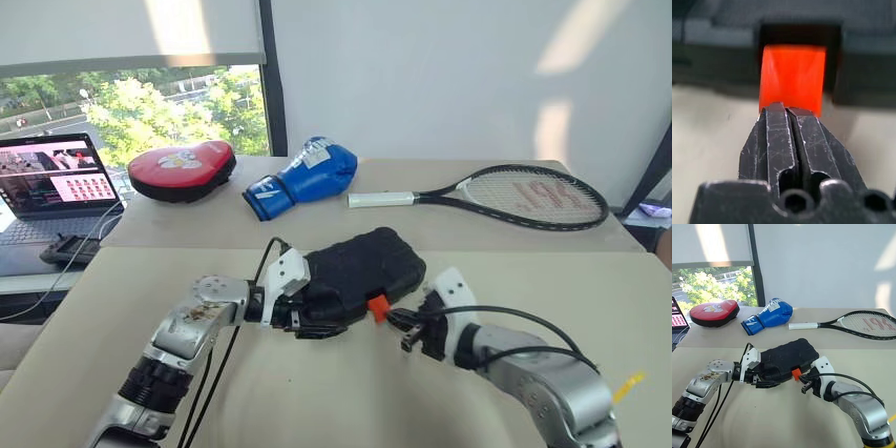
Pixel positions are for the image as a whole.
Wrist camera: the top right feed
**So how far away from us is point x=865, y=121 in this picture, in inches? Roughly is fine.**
Estimated at 6 in.

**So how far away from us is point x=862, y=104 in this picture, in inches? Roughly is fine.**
Estimated at 6 in.

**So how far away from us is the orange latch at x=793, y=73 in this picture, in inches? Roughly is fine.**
Estimated at 4 in.

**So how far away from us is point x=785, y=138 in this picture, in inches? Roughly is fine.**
Estimated at 3 in.

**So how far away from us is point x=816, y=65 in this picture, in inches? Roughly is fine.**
Estimated at 4 in.

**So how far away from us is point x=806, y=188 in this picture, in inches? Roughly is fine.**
Estimated at 3 in.

